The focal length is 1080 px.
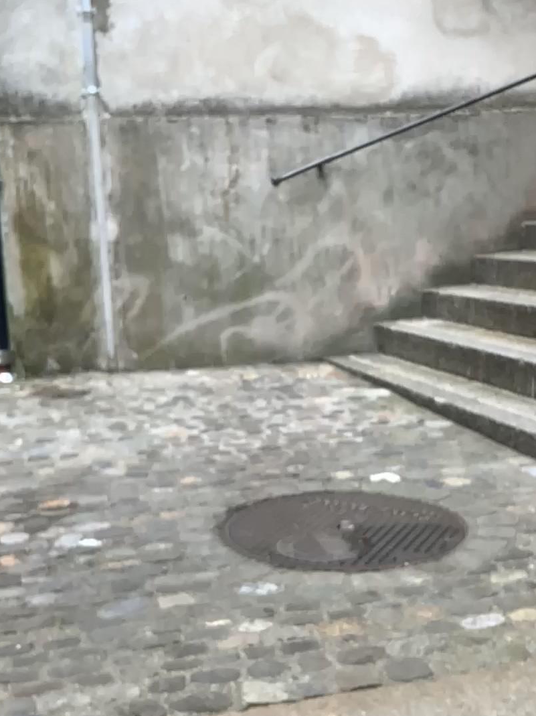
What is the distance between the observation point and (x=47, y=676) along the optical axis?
218cm

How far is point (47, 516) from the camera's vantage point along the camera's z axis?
10.8 ft

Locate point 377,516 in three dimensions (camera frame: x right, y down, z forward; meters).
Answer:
(0.33, 0.47, 3.21)

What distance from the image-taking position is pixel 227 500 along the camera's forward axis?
11.2 ft

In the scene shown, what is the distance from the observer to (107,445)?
4.10 m

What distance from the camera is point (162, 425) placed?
4.40 meters

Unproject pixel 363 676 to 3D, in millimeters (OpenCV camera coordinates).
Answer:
(192, 645, 2160)

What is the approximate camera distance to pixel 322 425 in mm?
4326

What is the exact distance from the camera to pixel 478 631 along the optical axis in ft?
7.76

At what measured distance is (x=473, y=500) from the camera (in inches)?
131

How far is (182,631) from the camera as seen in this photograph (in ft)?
7.90
